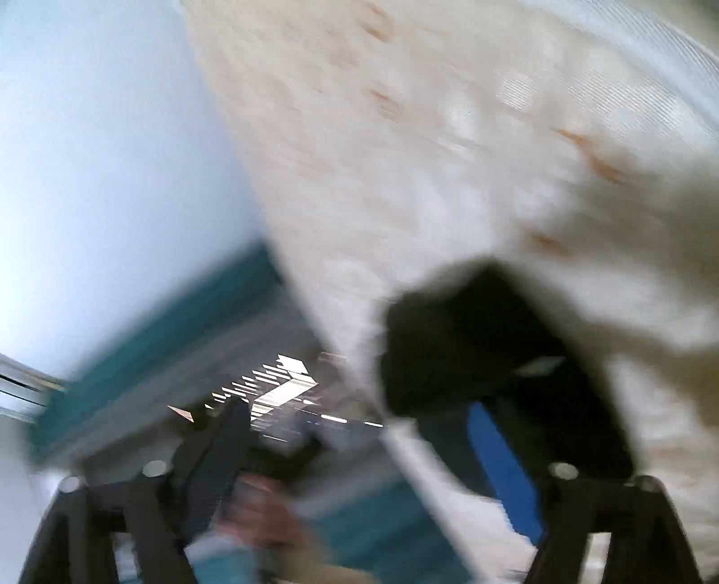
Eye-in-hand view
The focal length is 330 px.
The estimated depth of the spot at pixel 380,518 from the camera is 1206 mm.
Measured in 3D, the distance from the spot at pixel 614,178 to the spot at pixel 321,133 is 237 mm.
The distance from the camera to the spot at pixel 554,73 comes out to 64 mm.
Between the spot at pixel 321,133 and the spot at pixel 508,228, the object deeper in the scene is the spot at pixel 321,133.
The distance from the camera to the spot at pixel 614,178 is 68 mm.
